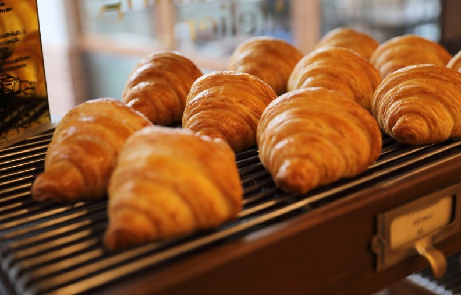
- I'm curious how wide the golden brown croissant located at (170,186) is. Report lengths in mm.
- About 95 millimetres, judging by the image.
